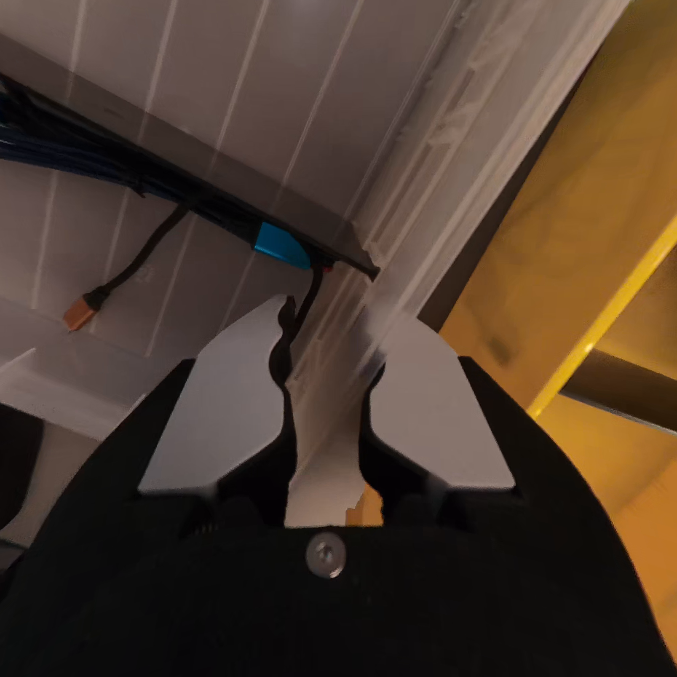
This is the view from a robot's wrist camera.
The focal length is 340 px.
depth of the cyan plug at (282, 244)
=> The camera is 13.9 centimeters from the cyan plug at (282, 244).
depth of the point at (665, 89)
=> The camera is 9.0 centimeters from the point at (665, 89).
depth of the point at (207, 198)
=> The camera is 15.0 centimeters from the point at (207, 198).
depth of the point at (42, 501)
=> The camera is 27.2 centimeters from the point at (42, 501).
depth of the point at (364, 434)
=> The camera is 7.6 centimeters from the point at (364, 434).
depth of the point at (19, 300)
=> The camera is 19.3 centimeters from the point at (19, 300).
